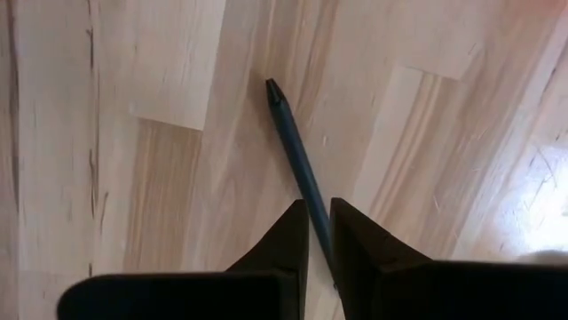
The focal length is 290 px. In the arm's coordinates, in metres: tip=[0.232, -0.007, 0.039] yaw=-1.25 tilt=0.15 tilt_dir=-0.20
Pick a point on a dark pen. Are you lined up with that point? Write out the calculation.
Dark pen: pixel (293, 141)
Going straight down, the gripper lands at: (302, 174)
Error right in the picture ≈ -0.006 m
Error up in the picture ≈ 0.018 m
Picture right, in the arm's axes = (cos(yaw), sin(yaw)) = (cos(-1.25), sin(-1.25)) = (0.315, -0.949)
Picture up, in the arm's axes = (-sin(yaw), cos(yaw)) = (0.949, 0.315)
Move = error right · picture right + error up · picture up = -0.006 · (0.315, -0.949) + 0.018 · (0.949, 0.315) = (0.015, 0.011) m
Goal = tip + move = (0.232, -0.007) + (0.015, 0.011) = (0.247, 0.004) m
Distance to move = √(0.015² + 0.011²) = 0.019 m
Lined up (within 0.02 m)? 0.019 < 0.02, so yes
